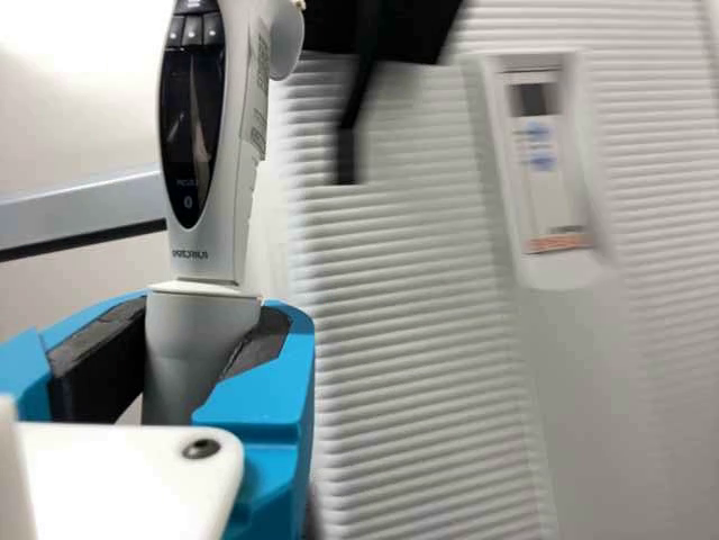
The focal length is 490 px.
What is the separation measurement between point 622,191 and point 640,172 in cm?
2.0

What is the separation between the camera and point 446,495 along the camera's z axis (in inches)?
11.12

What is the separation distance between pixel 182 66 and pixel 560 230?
0.266 meters

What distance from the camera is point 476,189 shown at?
301mm

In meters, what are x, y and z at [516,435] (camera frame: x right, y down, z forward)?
(0.093, 0.098, 0.292)

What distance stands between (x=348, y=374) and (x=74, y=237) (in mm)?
239

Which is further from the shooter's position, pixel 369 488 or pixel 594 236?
pixel 594 236

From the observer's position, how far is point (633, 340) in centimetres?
31.2

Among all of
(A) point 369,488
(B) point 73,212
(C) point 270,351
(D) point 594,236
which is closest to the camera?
(C) point 270,351

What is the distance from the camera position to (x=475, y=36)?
0.310 metres

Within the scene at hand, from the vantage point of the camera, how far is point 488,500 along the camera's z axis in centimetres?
28.6

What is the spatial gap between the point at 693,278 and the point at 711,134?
0.104m

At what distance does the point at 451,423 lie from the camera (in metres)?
0.285

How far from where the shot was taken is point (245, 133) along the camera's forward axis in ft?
0.365

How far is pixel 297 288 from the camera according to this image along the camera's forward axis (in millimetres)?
285

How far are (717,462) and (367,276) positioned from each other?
25.8cm

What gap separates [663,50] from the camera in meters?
0.343

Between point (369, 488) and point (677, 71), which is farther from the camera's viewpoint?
point (677, 71)

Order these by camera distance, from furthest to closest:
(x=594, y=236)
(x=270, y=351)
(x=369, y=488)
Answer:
1. (x=594, y=236)
2. (x=369, y=488)
3. (x=270, y=351)

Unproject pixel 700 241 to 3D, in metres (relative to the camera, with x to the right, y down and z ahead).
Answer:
(0.229, -0.020, 0.333)

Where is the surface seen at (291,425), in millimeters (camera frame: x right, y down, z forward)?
(-10, 23, 74)

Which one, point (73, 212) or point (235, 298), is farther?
point (73, 212)

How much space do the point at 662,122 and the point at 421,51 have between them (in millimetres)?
185
